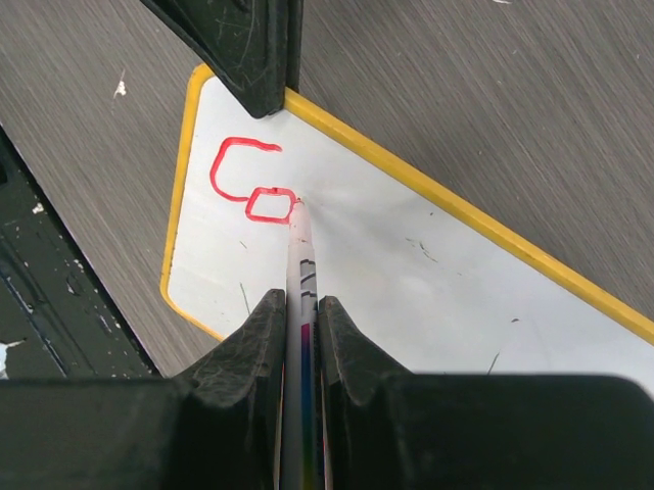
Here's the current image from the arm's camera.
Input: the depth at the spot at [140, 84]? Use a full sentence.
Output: The camera's distance to the spot at [140, 84] comes out to 34.3 cm.
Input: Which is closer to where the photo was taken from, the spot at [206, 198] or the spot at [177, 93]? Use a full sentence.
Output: Between the spot at [177, 93] and the spot at [206, 198], the nearer to the camera turns out to be the spot at [206, 198].
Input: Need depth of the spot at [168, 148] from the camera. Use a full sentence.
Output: Seen from the camera, the spot at [168, 148] lies at a depth of 34.4 cm.
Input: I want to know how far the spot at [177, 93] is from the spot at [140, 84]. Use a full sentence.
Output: The 3D distance between the spot at [177, 93] and the spot at [140, 84] comes to 3.1 cm.
